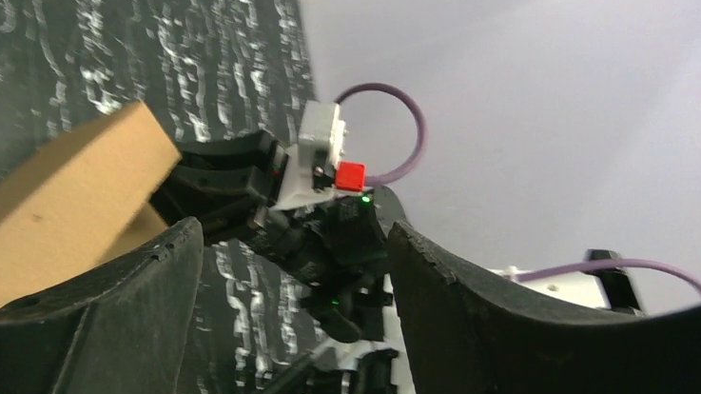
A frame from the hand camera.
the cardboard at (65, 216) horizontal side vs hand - Left
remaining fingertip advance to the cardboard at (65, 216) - 0.039 meters
